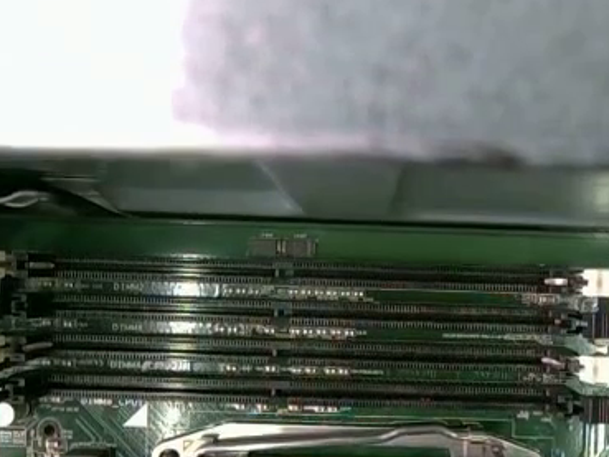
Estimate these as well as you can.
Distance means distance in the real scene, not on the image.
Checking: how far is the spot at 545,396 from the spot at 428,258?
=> I'd say 4.7 centimetres.
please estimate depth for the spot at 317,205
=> 15.1 centimetres.
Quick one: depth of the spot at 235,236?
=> Close to 17.4 centimetres.
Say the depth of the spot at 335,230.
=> Roughly 17.1 centimetres.
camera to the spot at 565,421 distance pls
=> Maybe 16.3 centimetres.
